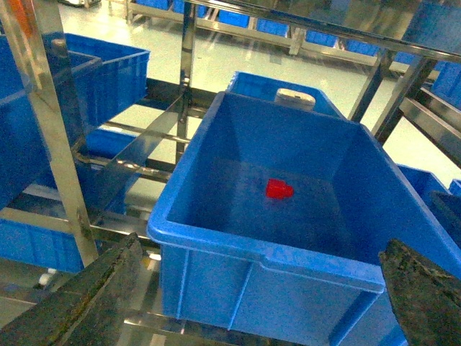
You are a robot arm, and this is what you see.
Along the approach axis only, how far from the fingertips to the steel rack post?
26.2 cm
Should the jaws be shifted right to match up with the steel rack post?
no
